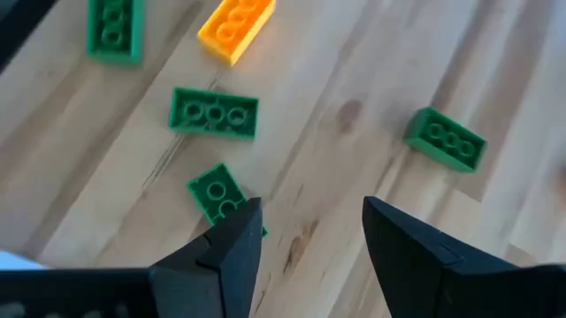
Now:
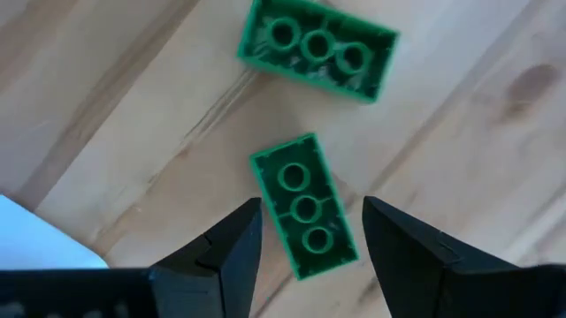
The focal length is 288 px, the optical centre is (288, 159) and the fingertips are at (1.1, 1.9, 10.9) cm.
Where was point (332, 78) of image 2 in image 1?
[228, 129]
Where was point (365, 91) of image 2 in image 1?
[249, 132]
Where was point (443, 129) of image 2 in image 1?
[307, 146]
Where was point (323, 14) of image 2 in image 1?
[215, 96]
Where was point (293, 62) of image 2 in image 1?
[203, 124]
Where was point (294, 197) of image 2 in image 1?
[220, 203]
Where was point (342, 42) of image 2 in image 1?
[229, 109]
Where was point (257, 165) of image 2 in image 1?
[192, 188]
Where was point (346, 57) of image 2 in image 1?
[233, 116]
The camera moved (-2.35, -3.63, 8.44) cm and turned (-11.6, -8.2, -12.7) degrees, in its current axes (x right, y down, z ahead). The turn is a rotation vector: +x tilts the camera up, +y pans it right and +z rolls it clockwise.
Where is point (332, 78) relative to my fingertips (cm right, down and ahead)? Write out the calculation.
Match in image 1: (228, 129)
Lens distortion: small
Without the rotation = (228, 129) rotated by (11.6, 8.2, 12.7) degrees = (283, 61)
Parallax in x = 283 - 332 = -49 px
Pixels from centre = 283 - 288 = -5 px
Depth = (focal length · move right - pixels from centre · move ahead) / parallax = (288 · (-2.35) - (-5) · 8.44) / (-49) = (-676.8 - (-42.2)) / (-49) = -634.6 / (-49) = 13.0 cm
Right of the camera = (x - centre x) · depth / focal length = (332 - 288) · 13.0 / 288 = 2.0 cm
Down from the camera = (y - centre y) · depth / focal length = (78 - 159) · 13.0 / 288 = -3.7 cm
Offset = (right, down, depth) - fingertips = (2.0, -3.7, 13.0) - (1.1, 1.9, 10.9) = (0.9, -5.6, 2.1) cm
If I closed now, would that point be between the fingertips? no
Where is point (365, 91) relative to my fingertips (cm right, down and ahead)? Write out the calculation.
Match in image 1: (249, 132)
Lens distortion: small
Without the rotation = (249, 132) rotated by (11.6, 8.2, 12.7) degrees = (303, 68)
Parallax in x = 303 - 365 = -62 px
Pixels from centre = 303 - 288 = 15 px
Depth = (focal length · move right - pixels from centre · move ahead) / parallax = (288 · (-2.35) - 15 · 8.44) / (-62) = (-676.8 - 126.6) / (-62) = -803.4 / (-62) = 13.0 cm
Right of the camera = (x - centre x) · depth / focal length = (365 - 288) · 13.0 / 288 = 3.5 cm
Down from the camera = (y - centre y) · depth / focal length = (91 - 159) · 13.0 / 288 = -3.1 cm
Offset = (right, down, depth) - fingertips = (3.5, -3.1, 13.0) - (1.1, 1.9, 10.9) = (2.4, -5.0, 2.1) cm
If I closed now, would that point be between the fingertips? no
